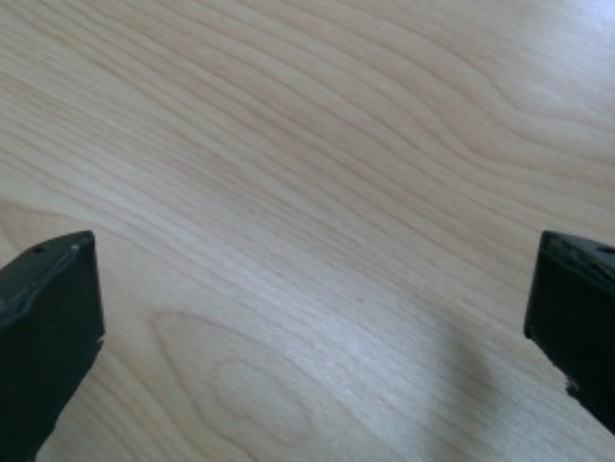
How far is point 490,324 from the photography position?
119 millimetres

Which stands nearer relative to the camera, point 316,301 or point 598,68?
point 316,301

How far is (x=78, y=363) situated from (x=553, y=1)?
20.1 centimetres

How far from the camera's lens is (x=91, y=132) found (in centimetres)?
13.7

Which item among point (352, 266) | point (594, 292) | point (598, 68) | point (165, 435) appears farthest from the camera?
point (598, 68)

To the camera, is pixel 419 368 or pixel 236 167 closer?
pixel 419 368

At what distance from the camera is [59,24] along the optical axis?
15.9 centimetres

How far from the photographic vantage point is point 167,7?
0.167 meters

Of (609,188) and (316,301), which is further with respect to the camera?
(609,188)

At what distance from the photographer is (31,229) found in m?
0.120

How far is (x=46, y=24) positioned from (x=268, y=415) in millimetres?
153

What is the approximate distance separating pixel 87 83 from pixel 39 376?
111 mm

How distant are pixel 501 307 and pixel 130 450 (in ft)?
0.308

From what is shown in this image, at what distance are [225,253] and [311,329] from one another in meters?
0.030

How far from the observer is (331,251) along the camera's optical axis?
12.5 cm

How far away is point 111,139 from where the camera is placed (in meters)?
0.137

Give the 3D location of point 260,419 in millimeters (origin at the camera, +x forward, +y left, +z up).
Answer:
(104, 11, -42)

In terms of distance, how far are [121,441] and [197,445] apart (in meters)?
0.016

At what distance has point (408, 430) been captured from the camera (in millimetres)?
106

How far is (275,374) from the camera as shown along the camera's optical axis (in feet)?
0.357

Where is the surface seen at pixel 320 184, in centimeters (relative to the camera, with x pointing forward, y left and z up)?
(13.4, -0.3, 1.3)

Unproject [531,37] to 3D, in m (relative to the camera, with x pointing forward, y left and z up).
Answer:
(0.171, -0.079, 0.069)

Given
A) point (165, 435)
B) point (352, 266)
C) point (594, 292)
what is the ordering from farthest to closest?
point (352, 266)
point (165, 435)
point (594, 292)
